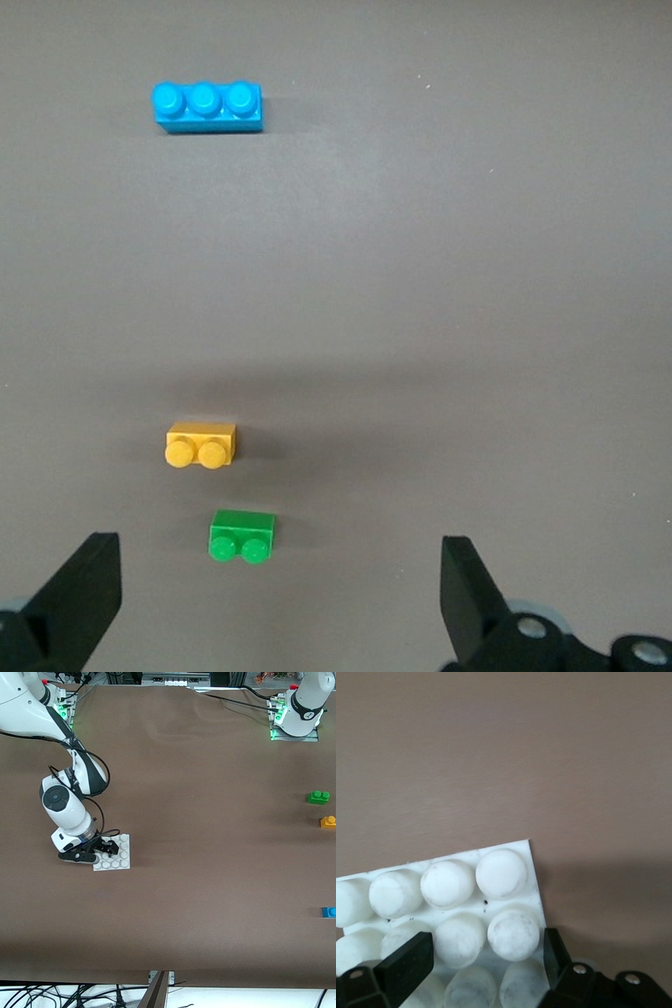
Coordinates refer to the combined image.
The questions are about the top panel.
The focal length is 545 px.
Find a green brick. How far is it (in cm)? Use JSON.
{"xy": [244, 535], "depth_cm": 53.8}
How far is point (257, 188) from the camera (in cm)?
53.1
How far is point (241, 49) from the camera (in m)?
0.511
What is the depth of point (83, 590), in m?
0.128
